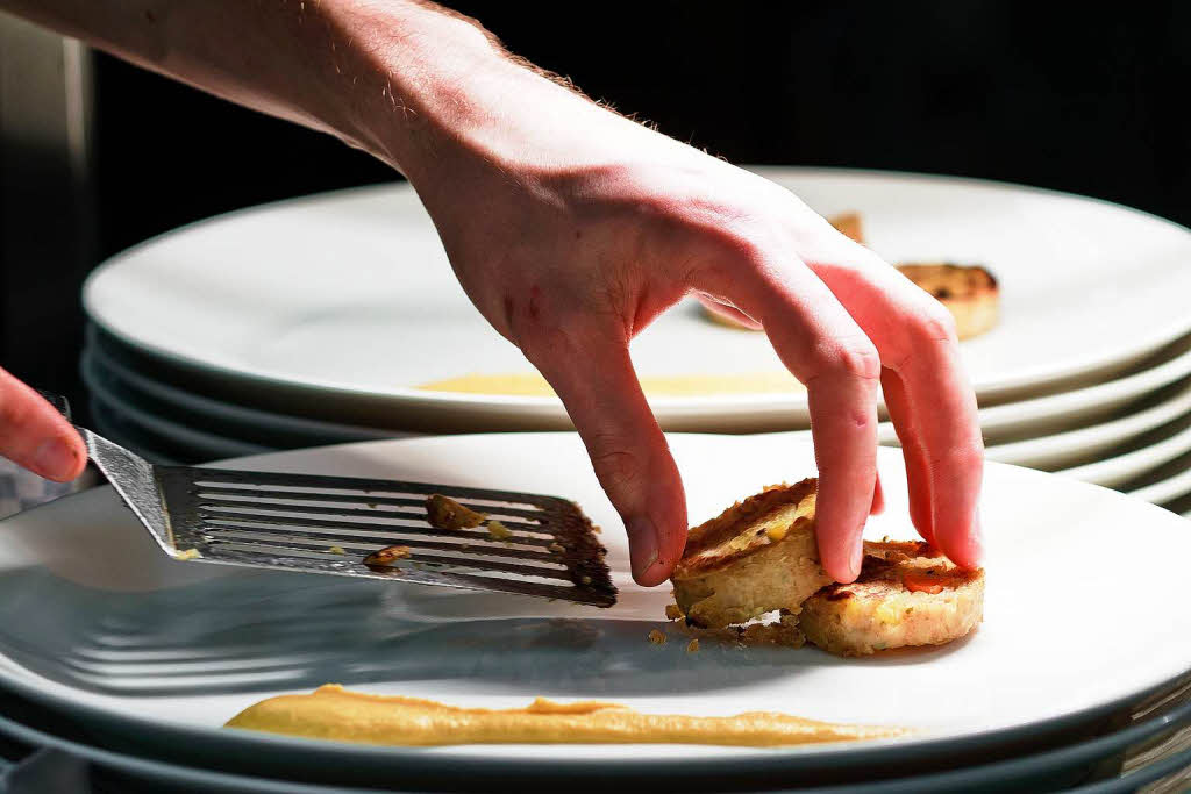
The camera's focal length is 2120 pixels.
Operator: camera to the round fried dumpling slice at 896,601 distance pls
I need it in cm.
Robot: 55.9
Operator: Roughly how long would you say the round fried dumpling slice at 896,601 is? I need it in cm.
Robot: 4.9
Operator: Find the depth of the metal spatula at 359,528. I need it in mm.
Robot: 607
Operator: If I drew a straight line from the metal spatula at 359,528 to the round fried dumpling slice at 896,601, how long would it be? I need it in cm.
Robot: 15.5
